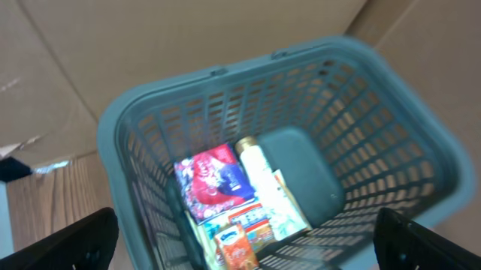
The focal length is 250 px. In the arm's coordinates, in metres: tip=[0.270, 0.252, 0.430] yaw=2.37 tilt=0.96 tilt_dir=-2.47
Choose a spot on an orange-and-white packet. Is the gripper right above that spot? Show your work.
Orange-and-white packet: pixel (231, 238)
Going straight down, the gripper lands at: (200, 255)
Error right in the picture ≈ 0.048 m
Error up in the picture ≈ 0.025 m
Picture right, in the arm's axes = (cos(yaw), sin(yaw)) = (cos(2.37), sin(2.37)) = (-0.717, 0.697)
Picture up, in the arm's axes = (-sin(yaw), cos(yaw)) = (-0.697, -0.717)
Move = error right × picture right + error up × picture up = 0.048 × (-0.717, 0.697) + 0.025 × (-0.697, -0.717) = (-0.052, 0.016) m
Goal = tip + move = (0.270, 0.252) + (-0.052, 0.016) = (0.218, 0.268) m
Length of the move = √((-0.052)² + 0.016²) = 0.054 m
Lined up (within 0.02 m)? 0.054 ≥ 0.02, so no
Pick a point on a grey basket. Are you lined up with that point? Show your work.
Grey basket: pixel (321, 88)
Going straight down, the gripper lands at: (200, 255)
Error right in the picture ≈ 0.209 m
Error up in the picture ≈ 0.303 m
Picture right, in the arm's axes = (cos(yaw), sin(yaw)) = (cos(2.37), sin(2.37)) = (-0.717, 0.697)
Picture up, in the arm's axes = (-sin(yaw), cos(yaw)) = (-0.697, -0.717)
Move = error right × picture right + error up × picture up = 0.209 × (-0.717, 0.697) + 0.303 × (-0.697, -0.717) = (-0.361, -0.072) m
Goal = tip + move = (0.270, 0.252) + (-0.361, -0.072) = (-0.091, 0.180) m
Length of the move = √((-0.361)² + (-0.072)²) = 0.368 m
Lined up (within 0.02 m)? 0.368 ≥ 0.02, so no
